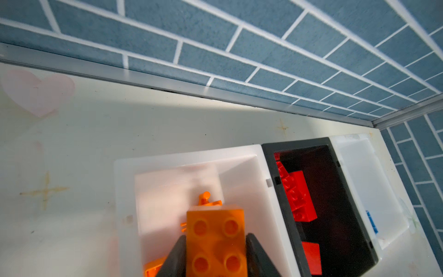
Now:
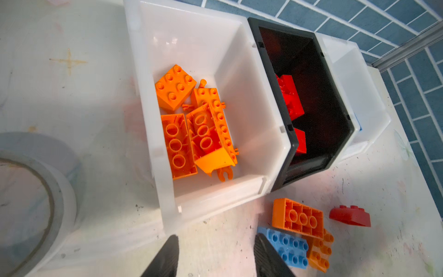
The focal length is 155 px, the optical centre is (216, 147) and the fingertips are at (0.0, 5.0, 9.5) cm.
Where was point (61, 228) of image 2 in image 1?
out of view
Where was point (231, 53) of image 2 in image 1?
[241, 172]
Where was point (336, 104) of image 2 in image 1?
[357, 226]
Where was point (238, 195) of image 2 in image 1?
out of view
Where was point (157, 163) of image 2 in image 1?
out of view
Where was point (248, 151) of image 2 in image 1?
out of view
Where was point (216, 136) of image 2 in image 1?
out of view
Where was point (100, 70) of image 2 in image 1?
[83, 196]
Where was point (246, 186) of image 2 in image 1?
out of view
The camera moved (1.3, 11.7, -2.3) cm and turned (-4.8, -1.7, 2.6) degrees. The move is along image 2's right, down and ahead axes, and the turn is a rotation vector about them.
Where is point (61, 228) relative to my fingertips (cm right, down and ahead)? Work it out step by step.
Same point in image 1: out of view, so can't triangulate
Depth ~ 11.4 cm
Right of the camera ~ -11.4 cm
Down from the camera ~ 5.5 cm
Offset = (right, down, depth) - fingertips = (-11.4, 5.5, 11.4) - (0.0, 5.0, 9.5) = (-11.4, 0.5, 1.9) cm
Between the fingers? no
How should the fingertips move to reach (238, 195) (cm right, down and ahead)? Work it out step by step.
Same point in image 1: out of view, so can't triangulate
Depth ~ 15.9 cm
Right of the camera ~ 2.3 cm
Down from the camera ~ 4.6 cm
Offset = (right, down, depth) - fingertips = (2.3, 4.6, 15.9) - (0.0, 5.0, 9.5) = (2.3, -0.4, 6.4) cm
Between the fingers? no
